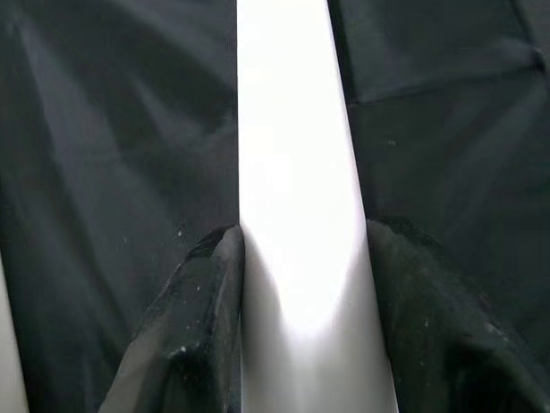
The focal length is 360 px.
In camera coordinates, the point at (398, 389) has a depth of 7.3 centimeters.
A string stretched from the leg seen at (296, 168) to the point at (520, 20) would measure 11.7 centimeters.
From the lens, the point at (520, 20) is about 14.0 centimeters away.
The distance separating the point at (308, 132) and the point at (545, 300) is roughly 8.0 centimeters.
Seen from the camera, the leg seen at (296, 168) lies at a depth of 9.8 centimeters.
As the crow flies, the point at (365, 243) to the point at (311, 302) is 2.1 centimeters.
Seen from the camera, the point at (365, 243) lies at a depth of 9.0 centimeters.
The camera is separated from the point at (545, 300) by 9.9 centimeters.
